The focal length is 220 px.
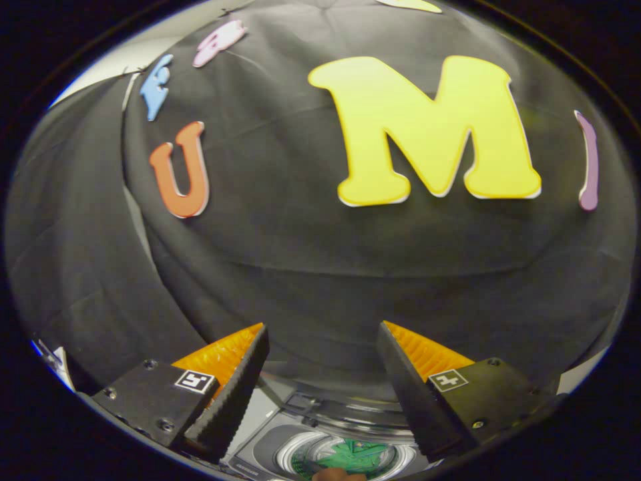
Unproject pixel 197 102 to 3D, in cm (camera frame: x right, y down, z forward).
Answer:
(-33.9, -43.2, 38.5)

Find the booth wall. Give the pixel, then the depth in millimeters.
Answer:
[306, 267], 485 millimeters

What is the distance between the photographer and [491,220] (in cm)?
28.9

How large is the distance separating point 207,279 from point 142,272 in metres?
0.316

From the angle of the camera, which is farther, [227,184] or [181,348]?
[181,348]

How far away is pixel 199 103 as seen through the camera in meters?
0.384

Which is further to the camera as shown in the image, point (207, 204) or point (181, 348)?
point (181, 348)

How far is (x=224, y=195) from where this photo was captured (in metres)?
0.481

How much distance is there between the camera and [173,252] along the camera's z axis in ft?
2.170

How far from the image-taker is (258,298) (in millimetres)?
614

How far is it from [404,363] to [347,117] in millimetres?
378

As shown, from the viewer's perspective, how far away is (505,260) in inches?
11.93

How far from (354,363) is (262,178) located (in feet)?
2.296

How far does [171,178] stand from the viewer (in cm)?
52.8

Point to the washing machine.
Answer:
[292, 427]

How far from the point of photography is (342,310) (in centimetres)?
51.0

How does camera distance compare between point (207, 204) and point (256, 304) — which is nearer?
point (207, 204)

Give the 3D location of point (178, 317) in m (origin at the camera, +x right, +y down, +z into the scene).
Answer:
(-0.636, 0.390, 0.742)

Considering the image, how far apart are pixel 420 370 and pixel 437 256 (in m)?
0.332
